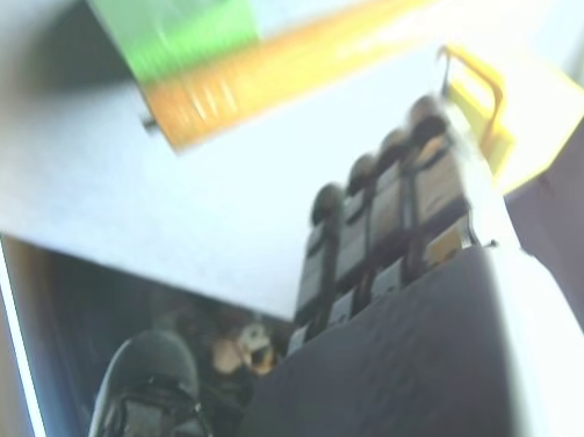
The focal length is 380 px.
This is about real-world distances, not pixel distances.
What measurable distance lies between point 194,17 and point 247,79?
0.028m

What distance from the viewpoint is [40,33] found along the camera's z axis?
189 millimetres

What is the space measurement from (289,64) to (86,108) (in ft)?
0.397

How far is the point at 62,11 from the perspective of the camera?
0.187 meters

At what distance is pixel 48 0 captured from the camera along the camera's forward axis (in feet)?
0.597

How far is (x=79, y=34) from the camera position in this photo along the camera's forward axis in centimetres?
19.7

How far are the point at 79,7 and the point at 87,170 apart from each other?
9.3 centimetres

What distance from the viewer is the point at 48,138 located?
0.224 m

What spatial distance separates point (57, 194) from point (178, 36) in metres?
0.145

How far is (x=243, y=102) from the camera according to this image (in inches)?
6.41

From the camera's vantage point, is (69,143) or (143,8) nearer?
(143,8)

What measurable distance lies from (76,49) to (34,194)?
0.091 metres

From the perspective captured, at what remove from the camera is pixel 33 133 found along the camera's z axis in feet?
0.718

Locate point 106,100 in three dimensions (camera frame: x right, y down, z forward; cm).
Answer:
(-9.8, -6.2, 22.4)

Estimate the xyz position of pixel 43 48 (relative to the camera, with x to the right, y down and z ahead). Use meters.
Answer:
(-0.112, -0.077, 0.194)

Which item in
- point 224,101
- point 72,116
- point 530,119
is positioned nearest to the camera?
point 224,101

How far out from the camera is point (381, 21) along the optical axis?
174 mm

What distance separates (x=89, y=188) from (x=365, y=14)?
19.2 centimetres

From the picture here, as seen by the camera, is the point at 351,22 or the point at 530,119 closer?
the point at 351,22

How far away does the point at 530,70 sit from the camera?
0.362 meters

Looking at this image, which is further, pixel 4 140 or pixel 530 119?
pixel 530 119

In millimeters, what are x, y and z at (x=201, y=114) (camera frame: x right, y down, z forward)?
(-34, -40, 159)

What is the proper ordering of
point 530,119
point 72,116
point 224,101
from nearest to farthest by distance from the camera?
point 224,101 → point 72,116 → point 530,119
